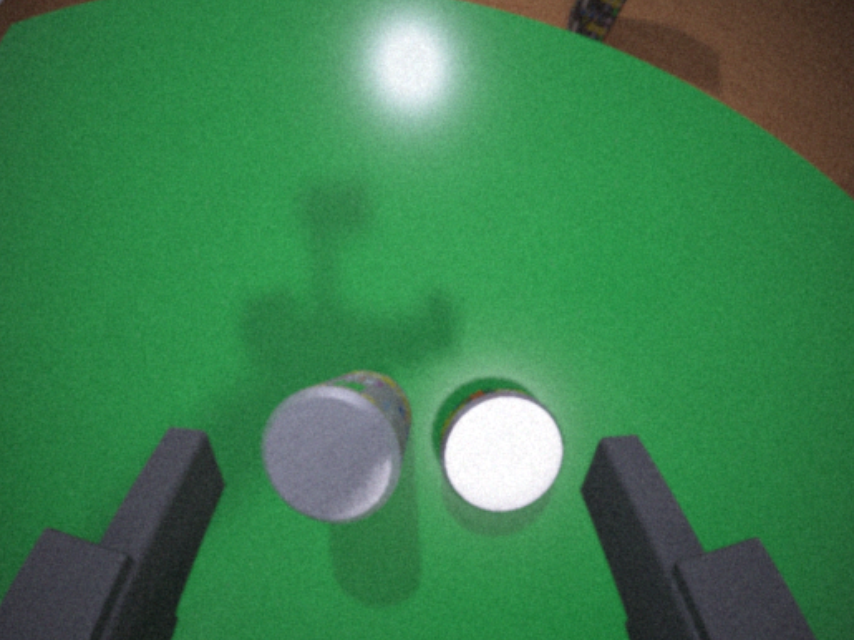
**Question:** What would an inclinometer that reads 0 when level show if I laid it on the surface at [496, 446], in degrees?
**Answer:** 0°.

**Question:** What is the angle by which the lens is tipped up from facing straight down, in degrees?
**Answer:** 3°.

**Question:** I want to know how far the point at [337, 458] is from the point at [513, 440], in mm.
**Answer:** 129mm.

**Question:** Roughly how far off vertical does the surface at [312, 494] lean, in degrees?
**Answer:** 90°.

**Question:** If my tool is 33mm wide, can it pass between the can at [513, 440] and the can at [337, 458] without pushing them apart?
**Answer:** No.

